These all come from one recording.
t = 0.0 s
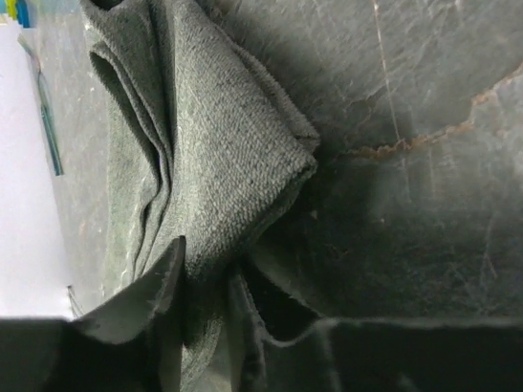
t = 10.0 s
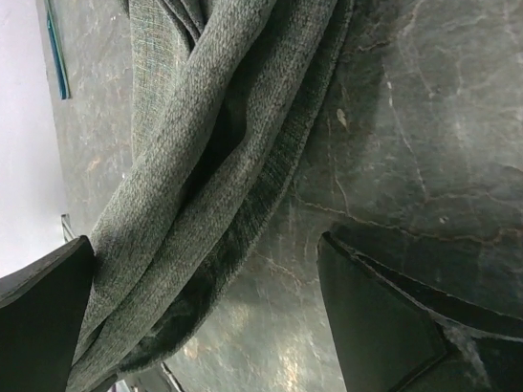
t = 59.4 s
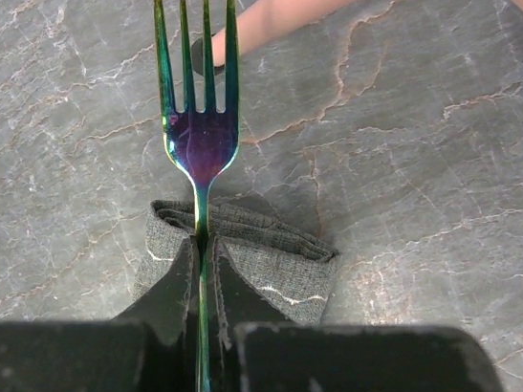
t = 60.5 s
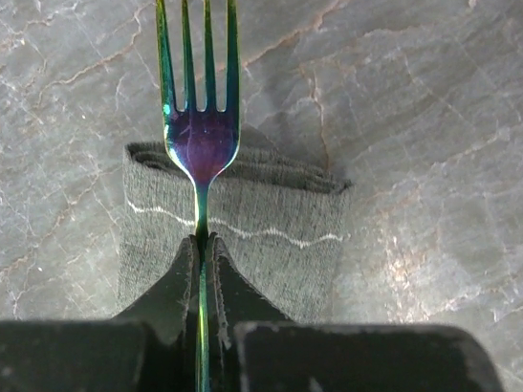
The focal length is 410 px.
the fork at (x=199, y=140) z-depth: 13cm.
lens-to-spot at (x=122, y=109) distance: 20cm.
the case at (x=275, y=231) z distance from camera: 17cm.
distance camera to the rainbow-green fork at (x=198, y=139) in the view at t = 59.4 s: 13cm.
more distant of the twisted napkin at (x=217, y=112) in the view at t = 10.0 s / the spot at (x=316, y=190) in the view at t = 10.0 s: The spot at (x=316, y=190) in the view at t = 10.0 s.
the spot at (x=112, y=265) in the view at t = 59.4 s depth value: 24cm.
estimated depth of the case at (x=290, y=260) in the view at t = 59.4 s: 20cm.
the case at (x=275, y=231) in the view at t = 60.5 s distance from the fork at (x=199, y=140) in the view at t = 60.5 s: 6cm.
